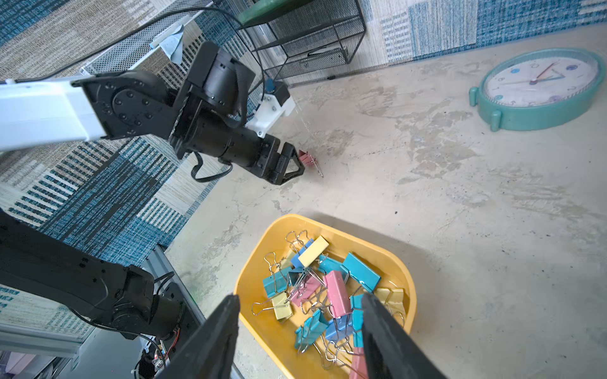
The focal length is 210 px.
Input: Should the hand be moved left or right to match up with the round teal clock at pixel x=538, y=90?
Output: right
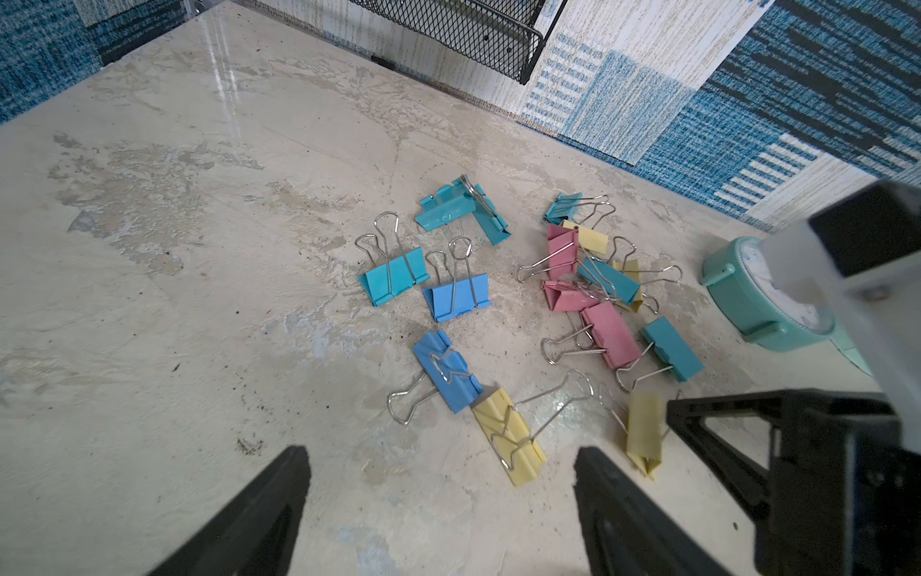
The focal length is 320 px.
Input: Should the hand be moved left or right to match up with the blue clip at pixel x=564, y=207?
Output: right
